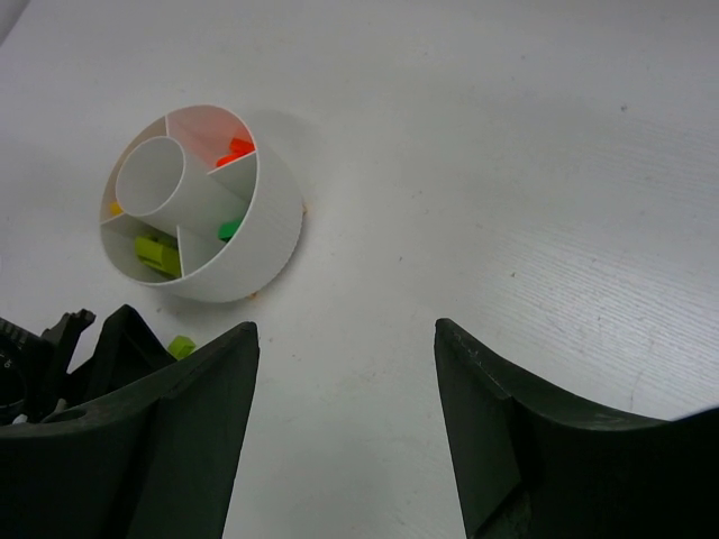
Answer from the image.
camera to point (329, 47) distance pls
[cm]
44.4 centimetres
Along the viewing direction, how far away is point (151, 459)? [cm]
7.3 centimetres
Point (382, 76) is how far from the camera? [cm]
41.3 centimetres
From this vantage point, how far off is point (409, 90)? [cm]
39.9 centimetres
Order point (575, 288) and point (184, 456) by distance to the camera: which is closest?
point (184, 456)
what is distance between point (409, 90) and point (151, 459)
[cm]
38.8 centimetres
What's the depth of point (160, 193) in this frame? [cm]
34.3 centimetres
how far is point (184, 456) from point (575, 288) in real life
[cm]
29.1 centimetres
